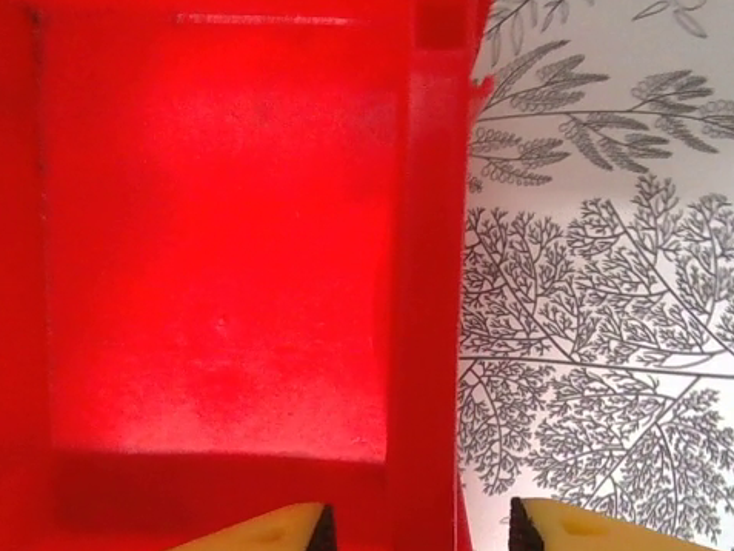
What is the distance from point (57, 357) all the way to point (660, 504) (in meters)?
0.173

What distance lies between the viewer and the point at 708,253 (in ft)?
0.504

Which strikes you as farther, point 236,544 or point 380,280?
point 380,280

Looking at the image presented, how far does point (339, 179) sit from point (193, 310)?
0.053 meters

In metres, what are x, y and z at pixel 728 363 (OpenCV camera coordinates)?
(0.099, 0.024, 0.156)

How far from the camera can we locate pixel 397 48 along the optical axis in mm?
155

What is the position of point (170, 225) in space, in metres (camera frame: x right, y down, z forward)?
(-0.052, -0.013, 0.165)

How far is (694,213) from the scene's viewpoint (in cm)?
15.3

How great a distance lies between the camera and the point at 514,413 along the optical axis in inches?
6.41

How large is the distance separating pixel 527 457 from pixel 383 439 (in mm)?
41

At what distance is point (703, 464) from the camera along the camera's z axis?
0.520ft

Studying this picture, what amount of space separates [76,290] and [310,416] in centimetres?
7.2

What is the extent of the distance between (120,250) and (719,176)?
161 mm

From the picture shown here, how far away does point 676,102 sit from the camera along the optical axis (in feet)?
0.497

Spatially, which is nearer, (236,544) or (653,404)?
(236,544)

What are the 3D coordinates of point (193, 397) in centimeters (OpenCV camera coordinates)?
(-4.8, 3.4, 16.9)

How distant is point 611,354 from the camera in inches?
6.25

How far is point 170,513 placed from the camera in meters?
0.172

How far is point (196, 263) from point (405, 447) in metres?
0.099

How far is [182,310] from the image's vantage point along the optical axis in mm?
167

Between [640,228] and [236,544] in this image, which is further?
[640,228]
